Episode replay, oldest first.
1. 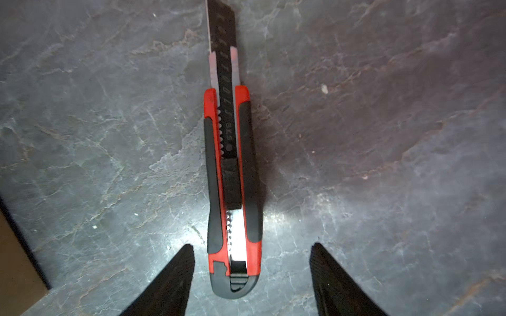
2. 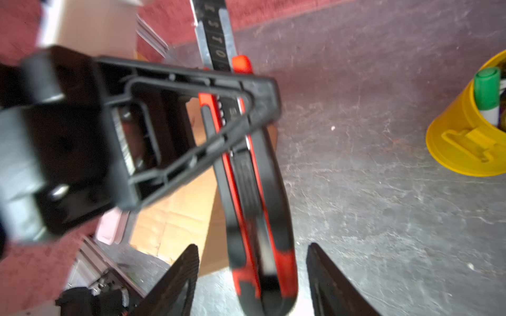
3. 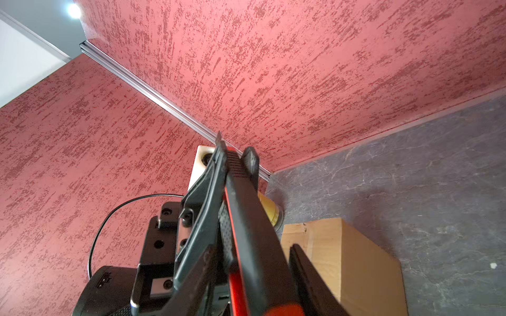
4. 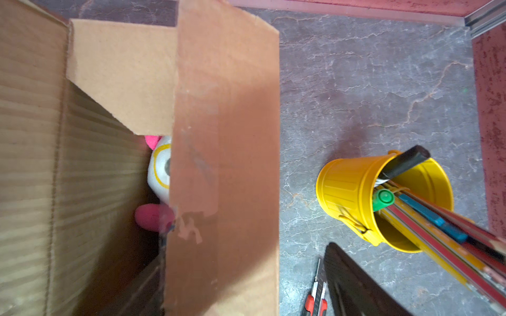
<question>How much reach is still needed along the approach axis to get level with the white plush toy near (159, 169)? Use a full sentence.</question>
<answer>In the gripper's forward direction, the gap from the tips to the white plush toy near (159, 169) measures 99 mm.</answer>
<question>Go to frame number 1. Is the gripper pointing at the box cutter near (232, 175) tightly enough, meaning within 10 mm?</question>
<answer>No</answer>
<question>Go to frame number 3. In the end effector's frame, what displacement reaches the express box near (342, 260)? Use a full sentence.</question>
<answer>My fingers reach the express box near (342, 260) once I move 127 mm right, 142 mm down and 91 mm forward.</answer>
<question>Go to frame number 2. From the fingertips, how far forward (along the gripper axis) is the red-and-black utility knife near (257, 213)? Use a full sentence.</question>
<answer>The approach-axis offset between the TCP and the red-and-black utility knife near (257, 213) is 10 mm.</answer>
